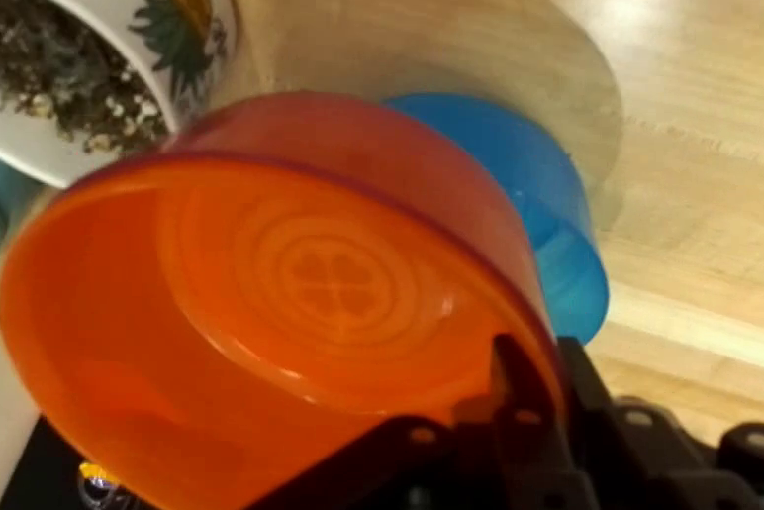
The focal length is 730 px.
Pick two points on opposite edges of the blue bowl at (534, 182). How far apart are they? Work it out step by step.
True size ≈ 8.5 cm
Opposite edges: (451, 94), (607, 306)
Apparent size = √((607 − 451)² + (306 − 94)²) = 263 px
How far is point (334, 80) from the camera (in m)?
0.250
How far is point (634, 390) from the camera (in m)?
0.364
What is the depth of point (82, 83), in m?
0.228
